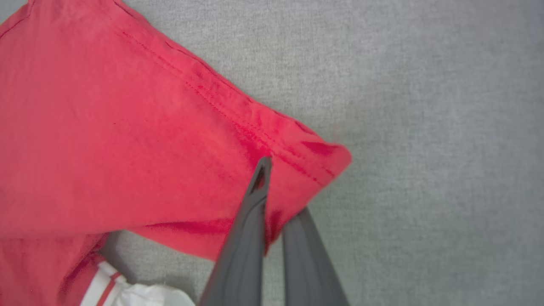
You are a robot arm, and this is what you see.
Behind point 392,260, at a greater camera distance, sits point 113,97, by 3.5 centimetres.
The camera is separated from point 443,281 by 11.3 centimetres.
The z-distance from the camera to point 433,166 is 11.9 centimetres.
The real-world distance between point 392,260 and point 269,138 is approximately 10.2 centimetres.
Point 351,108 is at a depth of 12.8 centimetres.
